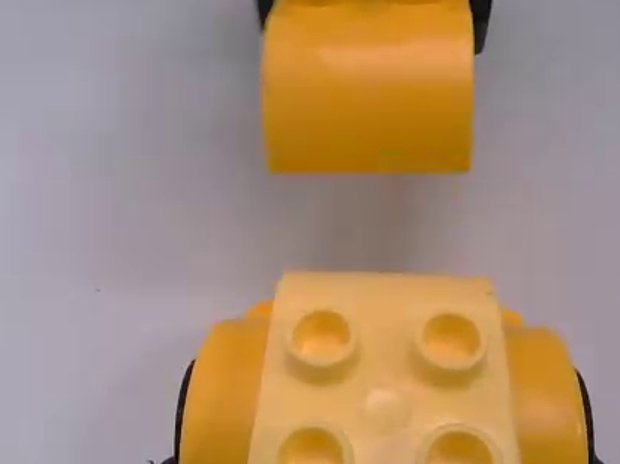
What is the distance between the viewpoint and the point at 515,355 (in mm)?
76

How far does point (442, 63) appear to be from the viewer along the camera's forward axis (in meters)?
0.091

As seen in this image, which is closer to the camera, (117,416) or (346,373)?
(346,373)

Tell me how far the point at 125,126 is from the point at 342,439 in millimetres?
139

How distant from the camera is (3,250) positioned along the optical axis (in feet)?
0.485

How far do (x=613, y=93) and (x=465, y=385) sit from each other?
144mm

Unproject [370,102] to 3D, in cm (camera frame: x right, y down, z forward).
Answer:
(1.0, -2.0, 9.3)

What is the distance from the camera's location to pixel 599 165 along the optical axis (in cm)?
15.4

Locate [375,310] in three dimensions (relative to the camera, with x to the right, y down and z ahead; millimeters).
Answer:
(9, 11, 79)

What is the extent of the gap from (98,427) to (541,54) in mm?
172

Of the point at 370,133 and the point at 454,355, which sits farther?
the point at 370,133

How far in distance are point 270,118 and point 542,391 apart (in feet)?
0.190

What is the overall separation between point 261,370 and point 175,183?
93mm

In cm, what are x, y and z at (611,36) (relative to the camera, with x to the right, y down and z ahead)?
(10.4, -6.8, 19.8)

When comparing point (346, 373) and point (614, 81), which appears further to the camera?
point (614, 81)

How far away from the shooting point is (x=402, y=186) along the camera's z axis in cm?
15.3

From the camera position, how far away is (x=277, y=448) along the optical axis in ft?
0.214

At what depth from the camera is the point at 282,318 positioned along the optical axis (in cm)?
7.9

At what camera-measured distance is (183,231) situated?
148 millimetres

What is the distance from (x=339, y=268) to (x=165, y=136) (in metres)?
0.071

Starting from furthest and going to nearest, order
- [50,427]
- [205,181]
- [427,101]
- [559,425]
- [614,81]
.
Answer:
1. [614,81]
2. [205,181]
3. [50,427]
4. [427,101]
5. [559,425]

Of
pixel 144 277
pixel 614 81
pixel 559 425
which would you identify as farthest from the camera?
pixel 614 81

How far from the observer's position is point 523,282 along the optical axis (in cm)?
12.9
